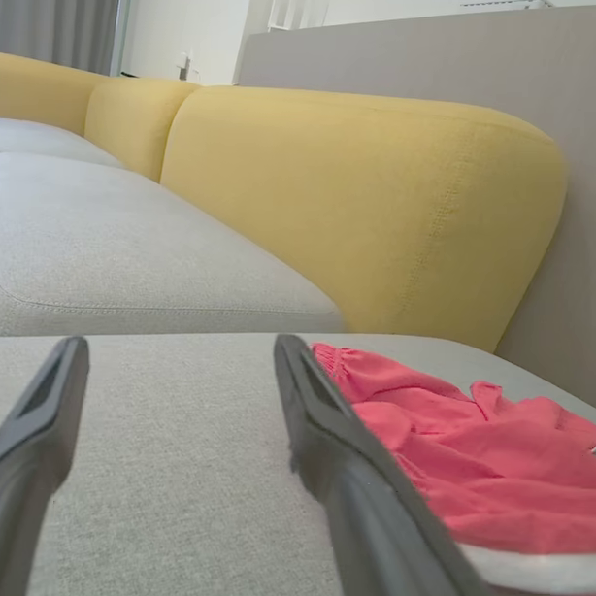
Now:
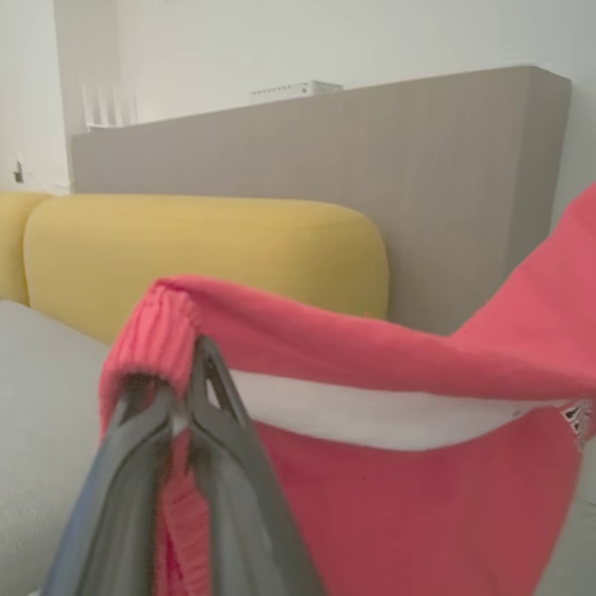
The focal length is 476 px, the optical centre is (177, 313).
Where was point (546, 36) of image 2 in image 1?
out of view
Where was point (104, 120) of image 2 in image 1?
[288, 23]
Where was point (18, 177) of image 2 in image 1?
[183, 73]
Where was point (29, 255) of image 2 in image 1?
[174, 136]
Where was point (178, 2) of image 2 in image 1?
out of view
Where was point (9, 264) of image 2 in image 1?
[152, 143]
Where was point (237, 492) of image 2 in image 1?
on the gripper
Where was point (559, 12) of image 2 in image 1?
out of view
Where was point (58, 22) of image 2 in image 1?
out of view
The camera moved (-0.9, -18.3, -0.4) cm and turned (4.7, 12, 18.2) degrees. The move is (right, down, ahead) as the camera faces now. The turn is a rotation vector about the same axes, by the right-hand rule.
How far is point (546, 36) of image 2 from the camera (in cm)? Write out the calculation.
Same point in image 1: out of view, so can't triangulate
Depth by eye ≈ 87.6 cm
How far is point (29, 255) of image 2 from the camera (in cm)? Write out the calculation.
Same point in image 1: (174, 136)
Lens distortion: small
Without the rotation = (174, 136) rotated by (-4.7, -12, -18.2) degrees = (25, 199)
Shift in y = 199 − 255 = -56 px
Pixels from centre = 199 − 313 = -114 px
Depth = (focal length × move down − pixels from centre × move ahead) / shift = (476 × (-18.3) − (-114) × (-0.4)) / (-56) = (-8710.8 − 45.6) / (-56) = -8756.4 / (-56) = 156.4 cm
